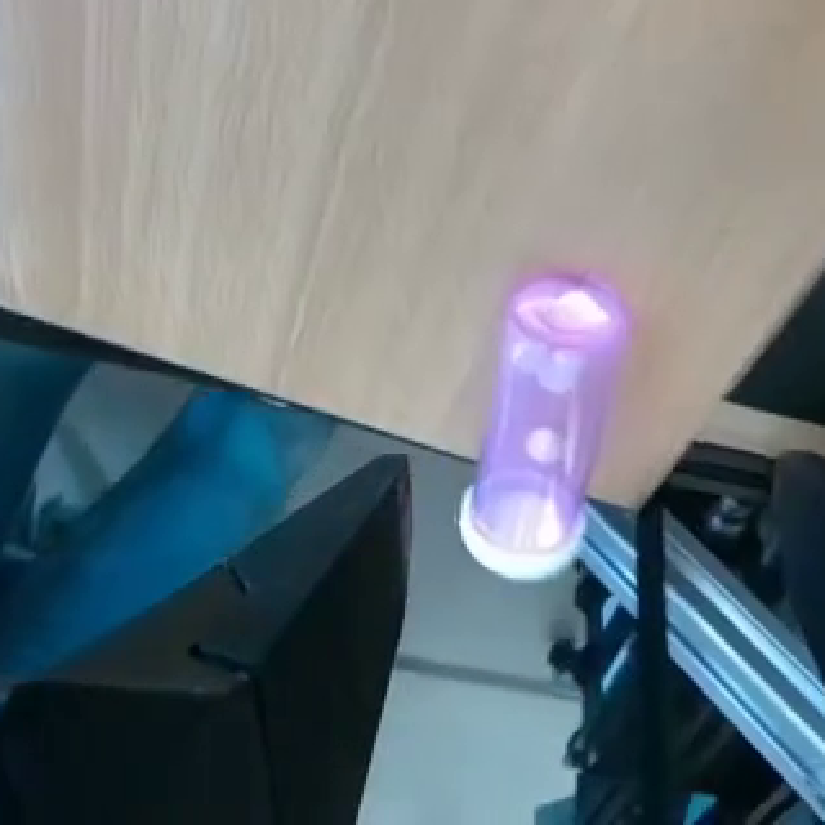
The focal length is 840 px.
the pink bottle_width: 2 cm.
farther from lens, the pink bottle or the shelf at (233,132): The pink bottle.
